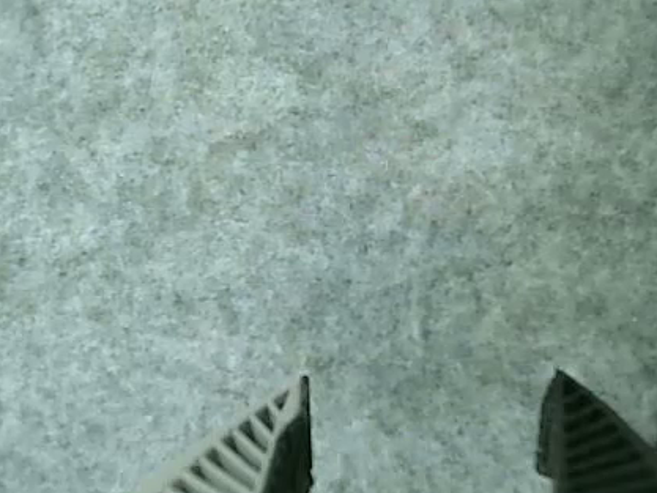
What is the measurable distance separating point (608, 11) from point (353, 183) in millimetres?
64

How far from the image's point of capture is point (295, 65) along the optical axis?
15.3 centimetres

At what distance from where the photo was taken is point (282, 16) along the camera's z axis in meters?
0.154

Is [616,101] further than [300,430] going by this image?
Yes

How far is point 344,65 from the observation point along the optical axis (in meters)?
0.152

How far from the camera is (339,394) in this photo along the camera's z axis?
14.6 cm

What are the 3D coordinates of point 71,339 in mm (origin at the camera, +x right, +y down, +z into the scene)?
(-53, 19, 153)

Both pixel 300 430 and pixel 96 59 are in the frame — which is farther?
pixel 96 59

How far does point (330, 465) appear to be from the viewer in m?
0.144

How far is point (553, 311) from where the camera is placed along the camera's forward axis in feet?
0.467

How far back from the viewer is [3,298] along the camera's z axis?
15.5cm

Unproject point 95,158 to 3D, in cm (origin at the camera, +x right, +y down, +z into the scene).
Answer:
(-4.9, -1.9, 15.7)

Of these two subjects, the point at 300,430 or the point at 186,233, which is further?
the point at 186,233

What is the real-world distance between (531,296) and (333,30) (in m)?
0.069

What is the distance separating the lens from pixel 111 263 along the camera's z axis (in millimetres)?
154

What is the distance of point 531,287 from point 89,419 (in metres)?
0.095

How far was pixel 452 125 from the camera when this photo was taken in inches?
5.86

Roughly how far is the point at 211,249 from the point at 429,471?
0.209ft

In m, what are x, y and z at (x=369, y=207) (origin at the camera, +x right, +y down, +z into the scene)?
(0.009, -0.008, 0.149)

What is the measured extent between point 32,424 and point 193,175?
0.201ft

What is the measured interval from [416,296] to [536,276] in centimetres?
2.5
